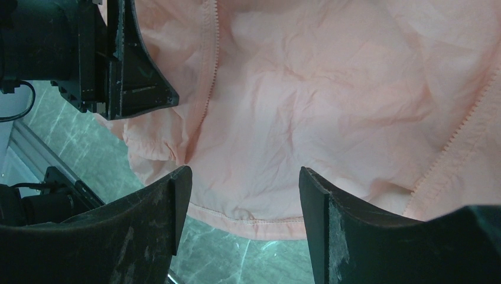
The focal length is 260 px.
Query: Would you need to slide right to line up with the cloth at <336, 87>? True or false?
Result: true
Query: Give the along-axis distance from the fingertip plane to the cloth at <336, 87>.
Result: That'd be 86 mm.
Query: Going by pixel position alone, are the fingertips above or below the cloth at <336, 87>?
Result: In the shot, the fingertips are below the cloth at <336, 87>.
